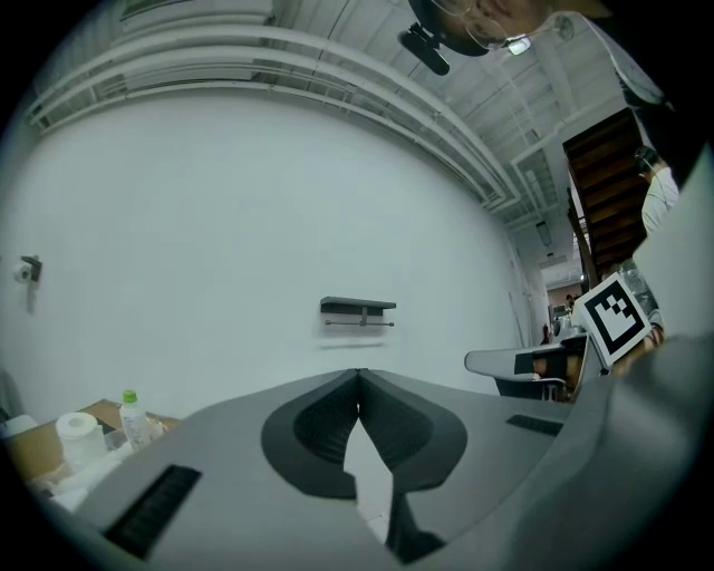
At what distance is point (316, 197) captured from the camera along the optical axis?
71.6 cm

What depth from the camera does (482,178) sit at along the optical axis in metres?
1.61

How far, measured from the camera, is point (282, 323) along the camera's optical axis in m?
0.54

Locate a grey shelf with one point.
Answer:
(358, 307)

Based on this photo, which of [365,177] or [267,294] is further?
[365,177]

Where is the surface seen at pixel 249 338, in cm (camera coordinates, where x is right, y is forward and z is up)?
(-34.3, 48.3, -16.7)

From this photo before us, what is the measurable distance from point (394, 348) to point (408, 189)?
41.59 inches

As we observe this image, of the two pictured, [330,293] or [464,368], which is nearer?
[330,293]

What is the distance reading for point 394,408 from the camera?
6.8 centimetres

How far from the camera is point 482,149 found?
113.8 cm

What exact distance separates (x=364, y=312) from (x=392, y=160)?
1203mm

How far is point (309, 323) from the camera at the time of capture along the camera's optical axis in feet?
1.91

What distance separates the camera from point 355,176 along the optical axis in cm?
86.4

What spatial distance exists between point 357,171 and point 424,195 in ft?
1.90

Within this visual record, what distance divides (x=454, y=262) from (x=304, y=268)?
40.73 inches

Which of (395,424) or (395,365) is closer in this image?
(395,424)

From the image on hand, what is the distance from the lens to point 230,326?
0.46 meters

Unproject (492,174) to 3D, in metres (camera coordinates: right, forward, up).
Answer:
(1.596, 1.415, 1.314)
